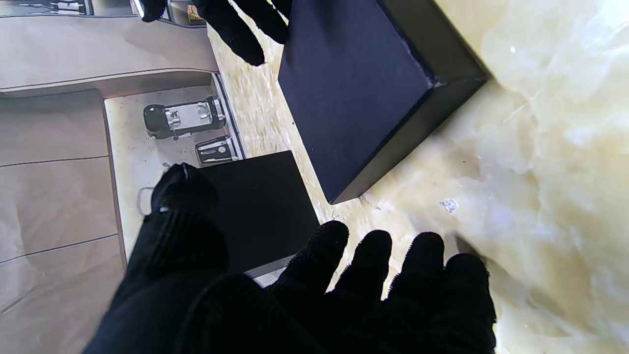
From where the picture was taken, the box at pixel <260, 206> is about thirty-five centimetres away.
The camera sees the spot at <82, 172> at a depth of sixty-five centimetres.
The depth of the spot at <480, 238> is fifteen centimetres.
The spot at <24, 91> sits seventy-one centimetres from the camera.
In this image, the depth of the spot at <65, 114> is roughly seventy-two centimetres.
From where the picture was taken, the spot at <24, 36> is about seventy-three centimetres away.
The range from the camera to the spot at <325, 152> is twenty-two centimetres.
